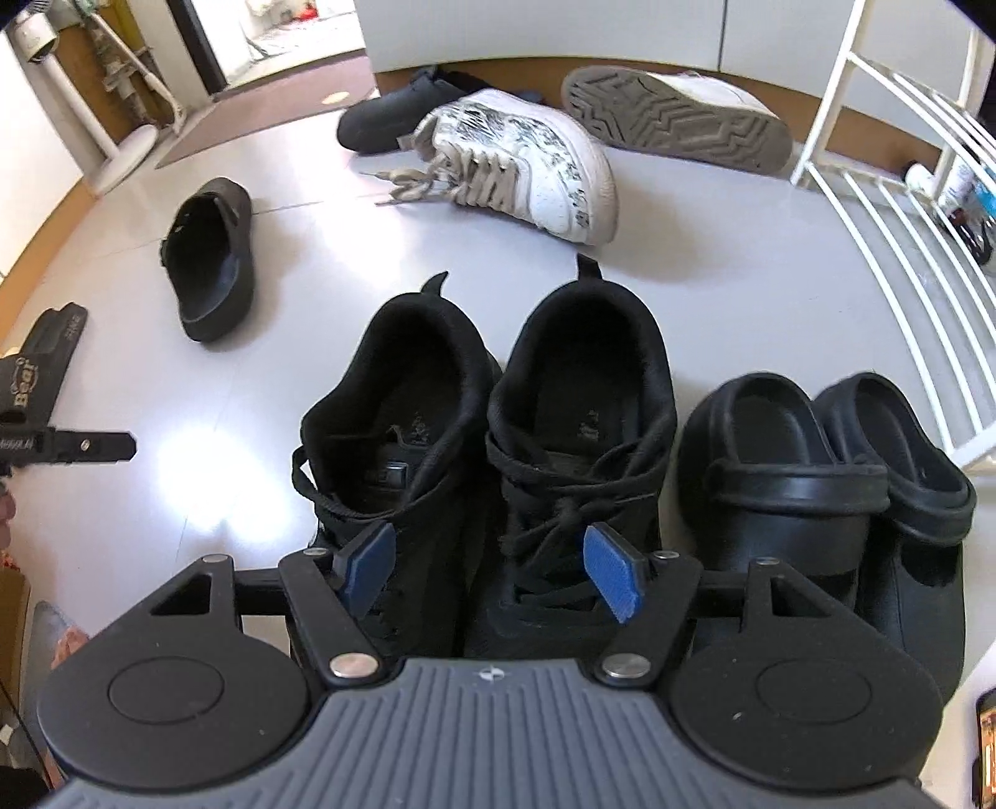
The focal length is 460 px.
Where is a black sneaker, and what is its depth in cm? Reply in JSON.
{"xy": [582, 417], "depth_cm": 28.9}
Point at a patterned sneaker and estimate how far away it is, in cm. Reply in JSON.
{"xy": [496, 150], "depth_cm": 38.5}
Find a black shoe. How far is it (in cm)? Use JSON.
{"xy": [205, 254], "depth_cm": 42.9}
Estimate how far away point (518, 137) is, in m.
0.37
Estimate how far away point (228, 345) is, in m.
0.42
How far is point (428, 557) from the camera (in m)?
0.22
